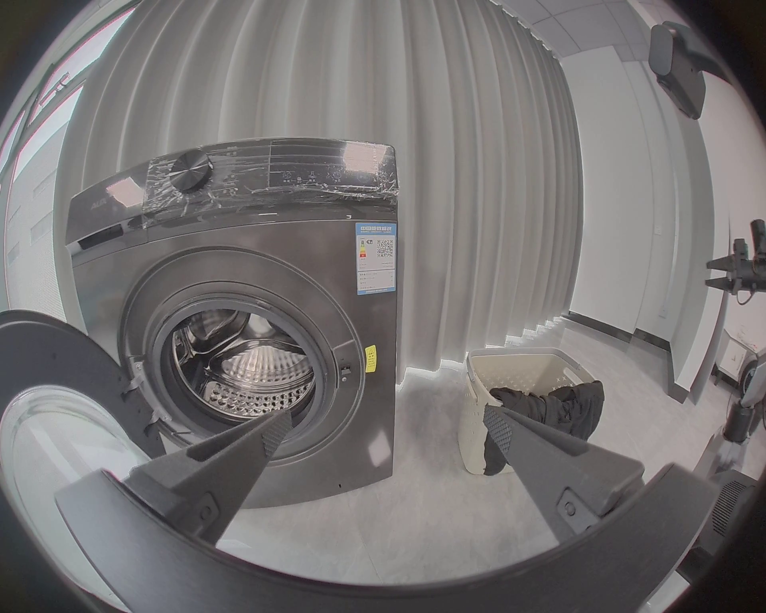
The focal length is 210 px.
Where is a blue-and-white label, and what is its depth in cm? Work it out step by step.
Pixel: (375, 258)
Edge pixels: (376, 223), (377, 293)
Apparent size = √((377 − 376)² + (293 − 223)²) = 70 px
Real size ≈ 10.9 cm
Distance from the camera = focal length × real size / apparent size = 210 × 10.9 / 70 = 32.7 cm
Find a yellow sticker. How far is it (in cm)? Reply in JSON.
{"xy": [370, 358], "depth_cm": 36.2}
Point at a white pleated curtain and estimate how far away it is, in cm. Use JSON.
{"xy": [479, 200], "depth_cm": 83.4}
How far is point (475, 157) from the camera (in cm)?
77.1
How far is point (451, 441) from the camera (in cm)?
66.3
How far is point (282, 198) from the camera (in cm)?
23.3
